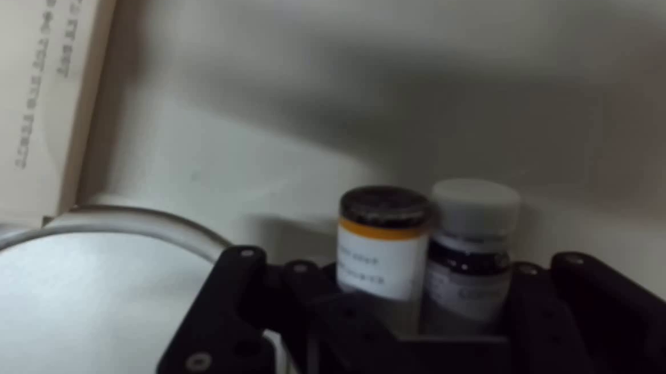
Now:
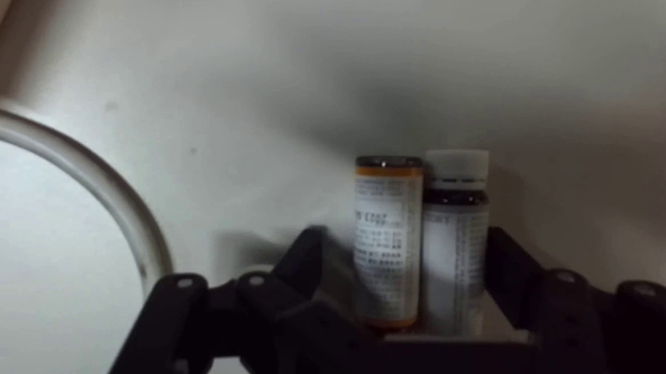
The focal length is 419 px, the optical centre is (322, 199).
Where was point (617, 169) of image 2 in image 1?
[616, 115]
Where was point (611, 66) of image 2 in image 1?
[591, 31]
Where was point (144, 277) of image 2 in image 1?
hidden
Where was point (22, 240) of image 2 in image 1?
[149, 314]
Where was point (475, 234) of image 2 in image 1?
moved
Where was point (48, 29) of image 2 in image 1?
[128, 125]
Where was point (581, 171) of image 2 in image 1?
[589, 125]
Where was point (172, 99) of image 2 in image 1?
[246, 156]
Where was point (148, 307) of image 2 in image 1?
on the gripper
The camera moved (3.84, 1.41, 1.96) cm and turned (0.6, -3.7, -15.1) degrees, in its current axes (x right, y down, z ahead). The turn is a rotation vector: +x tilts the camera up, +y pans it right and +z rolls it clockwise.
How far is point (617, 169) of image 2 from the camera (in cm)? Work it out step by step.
Same point in image 1: (616, 115)
Lens distortion: small
With the camera's turn undone = (616, 115) rotated by (-0.6, 3.7, 15.1) degrees = (670, 202)
Parallax in x = 670 - 617 = 53 px
Pixels from centre = 670 - 322 = 348 px
Depth = (focal length * move right - pixels from centre * move ahead) / parallax = (419 * 3.84 - 348 * 1.96) / 53 = (1608.96 - 682.08) / 53 = 926.88 / 53 = 17.5 cm
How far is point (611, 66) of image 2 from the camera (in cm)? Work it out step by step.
Same point in image 1: (591, 31)
Lens distortion: small
With the camera's turn undone = (591, 31) rotated by (-0.6, 3.7, 15.1) degrees = (666, 111)
Parallax in x = 666 - 611 = 55 px
Pixels from centre = 666 - 322 = 344 px
Depth = (focal length * move right - pixels from centre * move ahead) / parallax = (419 * 3.84 - 344 * 1.96) / 55 = (1608.96 - 674.24) / 55 = 934.72 / 55 = 17.0 cm
